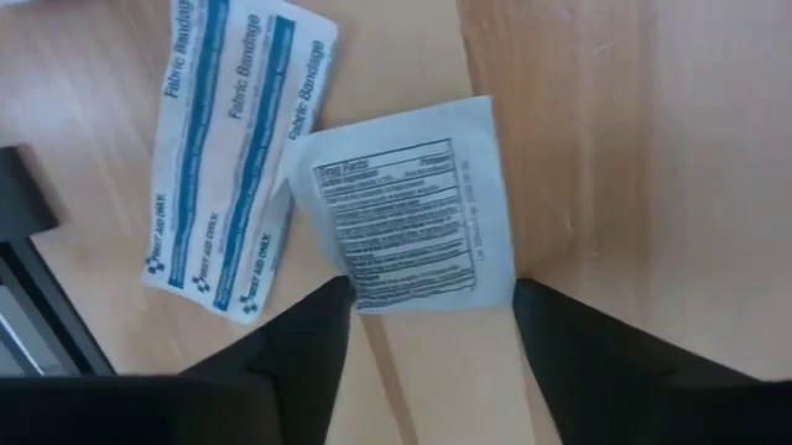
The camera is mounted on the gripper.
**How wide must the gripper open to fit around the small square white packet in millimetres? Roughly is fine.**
45 millimetres

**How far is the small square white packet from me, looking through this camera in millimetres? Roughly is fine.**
93 millimetres

